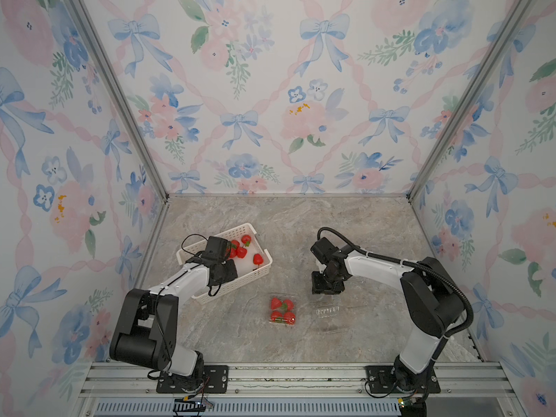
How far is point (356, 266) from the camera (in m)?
0.65
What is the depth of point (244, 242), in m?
1.04
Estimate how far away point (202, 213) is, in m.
1.17
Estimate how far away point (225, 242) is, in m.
0.78
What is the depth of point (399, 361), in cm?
66.3
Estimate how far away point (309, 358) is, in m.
0.80
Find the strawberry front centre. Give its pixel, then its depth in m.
(289, 317), 0.838 m
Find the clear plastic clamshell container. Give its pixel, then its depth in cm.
(283, 310), 87.1 cm
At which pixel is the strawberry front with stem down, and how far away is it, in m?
(277, 316), 0.843 m
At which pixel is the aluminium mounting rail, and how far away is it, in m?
(245, 379), 0.772 m
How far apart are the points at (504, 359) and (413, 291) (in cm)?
58.0
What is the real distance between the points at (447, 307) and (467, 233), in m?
0.57
